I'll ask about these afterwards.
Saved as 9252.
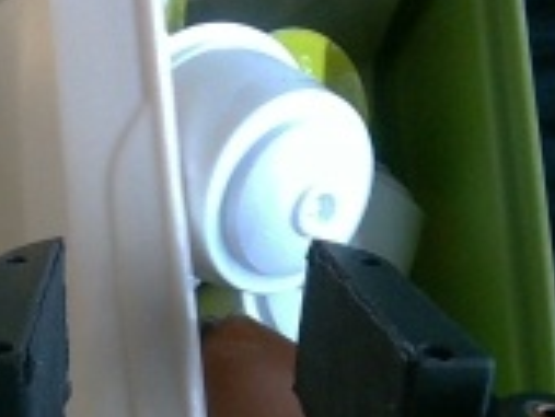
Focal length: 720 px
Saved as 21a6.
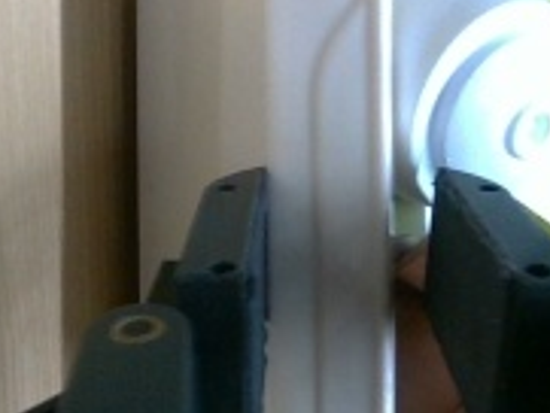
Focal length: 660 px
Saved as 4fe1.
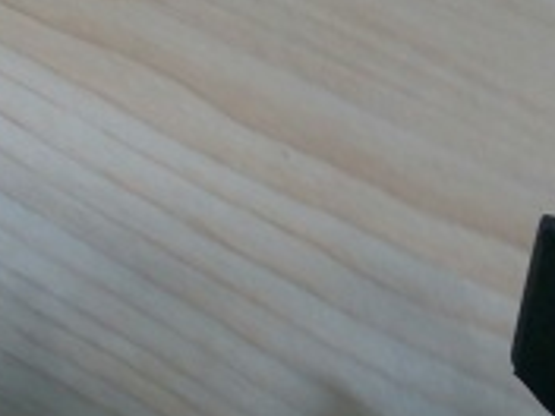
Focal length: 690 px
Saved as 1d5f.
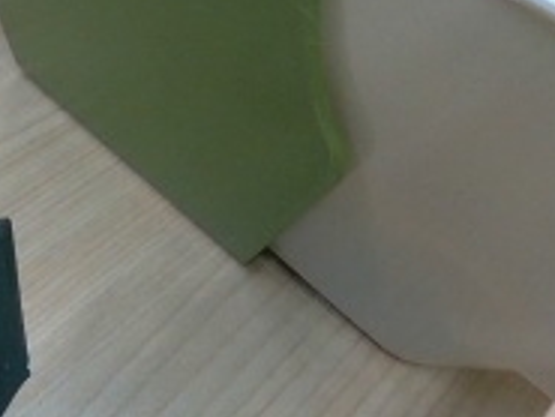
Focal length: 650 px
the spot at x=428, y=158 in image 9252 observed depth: 0.186 meters
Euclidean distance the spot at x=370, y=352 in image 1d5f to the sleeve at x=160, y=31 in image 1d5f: 0.097 meters
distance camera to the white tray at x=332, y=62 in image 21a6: 0.089 meters
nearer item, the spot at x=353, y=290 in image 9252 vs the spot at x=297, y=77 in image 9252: The spot at x=353, y=290 in image 9252
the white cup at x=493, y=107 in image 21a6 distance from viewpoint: 0.101 meters
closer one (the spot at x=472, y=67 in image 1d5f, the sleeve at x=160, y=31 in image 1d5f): The spot at x=472, y=67 in image 1d5f
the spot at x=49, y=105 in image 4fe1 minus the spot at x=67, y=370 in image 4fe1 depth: 0.025 meters
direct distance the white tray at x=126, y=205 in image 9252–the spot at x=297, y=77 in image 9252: 0.033 meters
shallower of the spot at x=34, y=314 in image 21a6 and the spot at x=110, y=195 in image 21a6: The spot at x=34, y=314 in image 21a6
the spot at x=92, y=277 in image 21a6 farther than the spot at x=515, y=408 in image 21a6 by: 0.063 meters
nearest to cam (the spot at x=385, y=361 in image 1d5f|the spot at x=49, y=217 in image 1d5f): The spot at x=385, y=361 in image 1d5f
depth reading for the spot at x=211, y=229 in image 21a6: 0.081 meters
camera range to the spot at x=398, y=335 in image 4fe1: 0.129 meters
